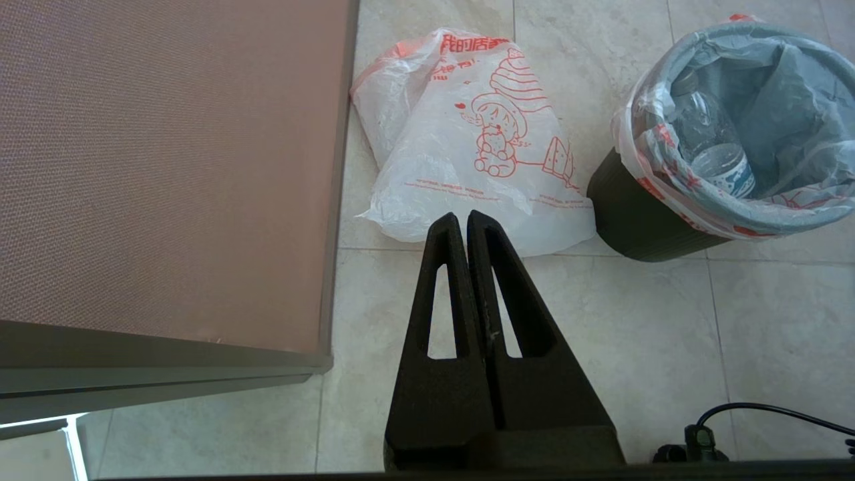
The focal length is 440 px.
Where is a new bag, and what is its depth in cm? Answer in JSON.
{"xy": [467, 147], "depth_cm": 61.7}
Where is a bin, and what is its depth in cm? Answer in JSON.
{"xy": [634, 220], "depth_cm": 60.6}
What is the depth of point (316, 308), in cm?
58.9
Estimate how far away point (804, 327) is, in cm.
68.8
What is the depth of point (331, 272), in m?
0.636
